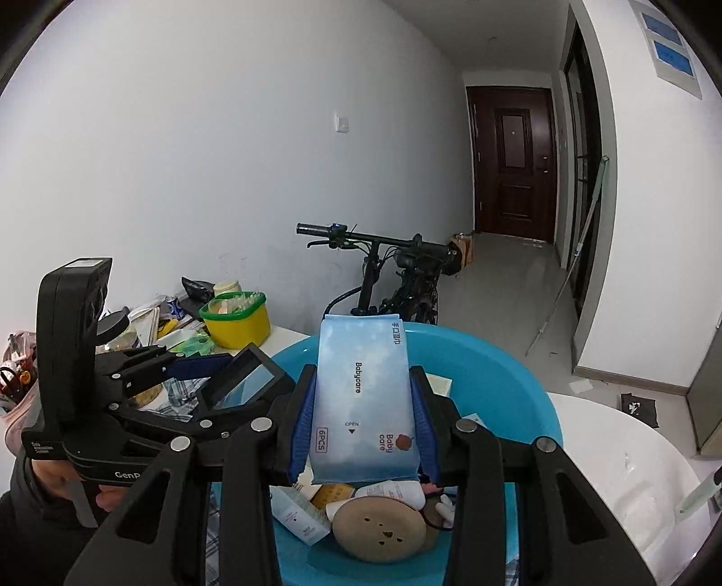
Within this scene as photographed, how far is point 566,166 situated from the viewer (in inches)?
80.18

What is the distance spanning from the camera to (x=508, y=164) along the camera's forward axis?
2.96 meters

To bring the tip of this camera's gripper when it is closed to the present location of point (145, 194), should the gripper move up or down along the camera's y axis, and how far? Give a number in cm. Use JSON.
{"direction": "up", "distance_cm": 32.4}

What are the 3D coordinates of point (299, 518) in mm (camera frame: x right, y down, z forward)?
(-52, 190, 185)

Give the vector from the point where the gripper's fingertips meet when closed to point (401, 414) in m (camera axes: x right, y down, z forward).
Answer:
(0.016, 0.010, -0.022)

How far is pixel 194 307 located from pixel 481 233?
3.93 m

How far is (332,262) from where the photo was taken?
4.188 ft

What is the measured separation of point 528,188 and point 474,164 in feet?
2.67

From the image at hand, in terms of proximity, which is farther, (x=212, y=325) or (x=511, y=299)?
(x=511, y=299)

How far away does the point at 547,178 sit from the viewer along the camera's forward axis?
8.910ft

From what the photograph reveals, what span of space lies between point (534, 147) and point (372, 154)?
2.78 meters

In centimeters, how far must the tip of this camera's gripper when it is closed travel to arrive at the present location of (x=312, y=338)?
25.7

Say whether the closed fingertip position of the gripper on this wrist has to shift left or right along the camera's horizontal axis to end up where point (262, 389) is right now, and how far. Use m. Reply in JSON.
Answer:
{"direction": "left", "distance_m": 0.064}

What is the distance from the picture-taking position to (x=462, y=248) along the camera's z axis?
261.9 cm

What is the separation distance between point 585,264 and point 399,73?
2050 mm

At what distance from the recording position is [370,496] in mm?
187

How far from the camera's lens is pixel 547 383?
1212 millimetres

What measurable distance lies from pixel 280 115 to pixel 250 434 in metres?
1.09

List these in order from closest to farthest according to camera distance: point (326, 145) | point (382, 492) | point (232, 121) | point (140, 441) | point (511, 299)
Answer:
point (140, 441) → point (382, 492) → point (232, 121) → point (326, 145) → point (511, 299)

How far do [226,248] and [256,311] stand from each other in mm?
419

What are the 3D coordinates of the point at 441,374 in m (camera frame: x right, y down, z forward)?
(0.111, 0.097, 0.352)

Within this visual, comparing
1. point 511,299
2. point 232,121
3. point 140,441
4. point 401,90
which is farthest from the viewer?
point 511,299

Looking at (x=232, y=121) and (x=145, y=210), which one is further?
(x=232, y=121)

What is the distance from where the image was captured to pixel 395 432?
0.10 meters

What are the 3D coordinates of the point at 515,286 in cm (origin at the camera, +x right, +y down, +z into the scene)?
(141.5, -14.8, 223.4)

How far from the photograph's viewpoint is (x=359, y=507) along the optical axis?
7.24 inches

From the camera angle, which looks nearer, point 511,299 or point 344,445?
point 344,445
